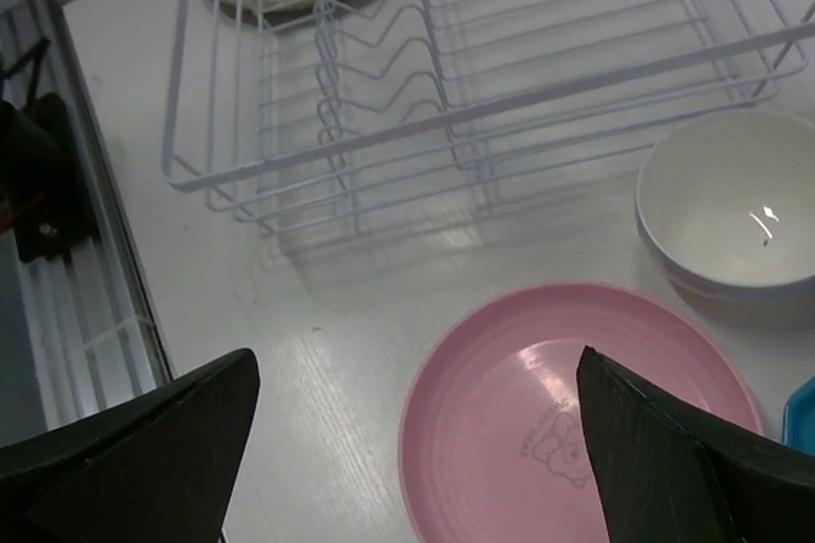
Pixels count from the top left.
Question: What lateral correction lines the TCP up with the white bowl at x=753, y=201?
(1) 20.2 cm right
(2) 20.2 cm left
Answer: 1

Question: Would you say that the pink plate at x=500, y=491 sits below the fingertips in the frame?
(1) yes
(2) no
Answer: 1

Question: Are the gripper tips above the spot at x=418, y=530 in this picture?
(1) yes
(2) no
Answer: 1

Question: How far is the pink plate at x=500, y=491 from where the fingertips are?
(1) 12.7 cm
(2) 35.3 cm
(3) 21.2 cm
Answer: 3

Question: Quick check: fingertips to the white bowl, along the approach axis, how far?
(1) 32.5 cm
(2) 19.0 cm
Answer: 2

